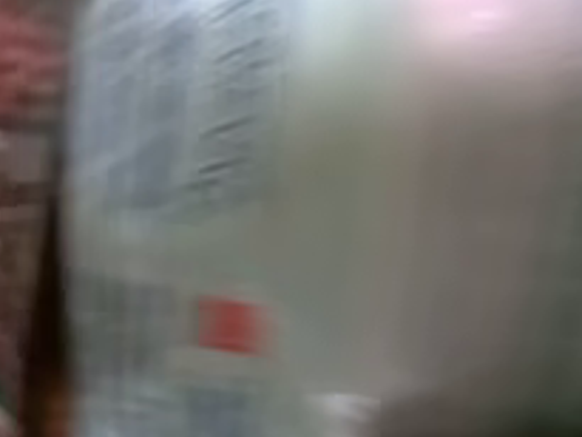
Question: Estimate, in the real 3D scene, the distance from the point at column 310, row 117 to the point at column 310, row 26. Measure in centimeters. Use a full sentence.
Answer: Taking depth into account, the point at column 310, row 117 and the point at column 310, row 26 are 1.0 cm apart.

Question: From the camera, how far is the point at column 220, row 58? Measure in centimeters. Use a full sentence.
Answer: The distance from the camera to the point at column 220, row 58 comes out to 10.1 cm.

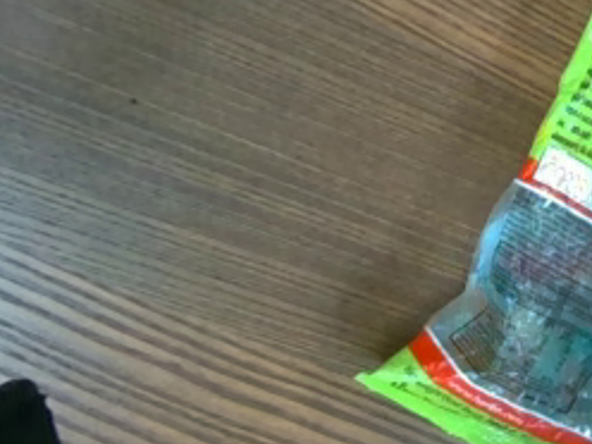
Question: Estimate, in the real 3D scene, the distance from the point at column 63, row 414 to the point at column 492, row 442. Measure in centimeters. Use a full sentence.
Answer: Taking depth into account, the point at column 63, row 414 and the point at column 492, row 442 are 14.7 cm apart.

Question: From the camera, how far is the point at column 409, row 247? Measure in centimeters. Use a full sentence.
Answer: The distance from the camera to the point at column 409, row 247 comes out to 27.2 cm.

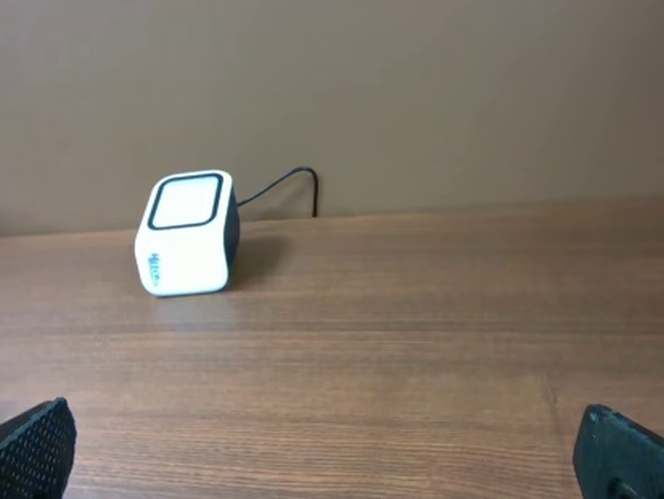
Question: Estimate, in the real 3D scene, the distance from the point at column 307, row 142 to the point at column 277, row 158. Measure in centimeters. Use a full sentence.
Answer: Taking depth into account, the point at column 307, row 142 and the point at column 277, row 158 are 4.3 cm apart.

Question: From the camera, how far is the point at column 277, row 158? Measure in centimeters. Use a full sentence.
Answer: The distance from the camera to the point at column 277, row 158 comes out to 61.6 cm.

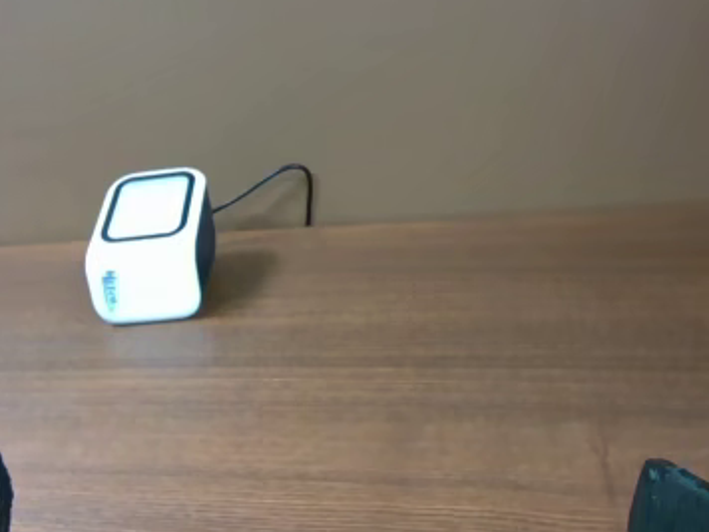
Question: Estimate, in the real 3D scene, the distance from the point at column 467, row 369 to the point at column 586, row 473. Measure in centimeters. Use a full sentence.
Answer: Taking depth into account, the point at column 467, row 369 and the point at column 586, row 473 are 10.2 cm apart.

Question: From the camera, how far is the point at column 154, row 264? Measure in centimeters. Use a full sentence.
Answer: The distance from the camera to the point at column 154, row 264 comes out to 48.4 cm.

